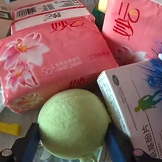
The direct distance between the white medicine box near (142, 110) and the green plush ball near (73, 123) works out to 0.059 meters.
The breadth of the green plush ball near (73, 123) is about 0.058 meters.
The camera sees the green plush ball near (73, 123) at a depth of 0.098 meters.
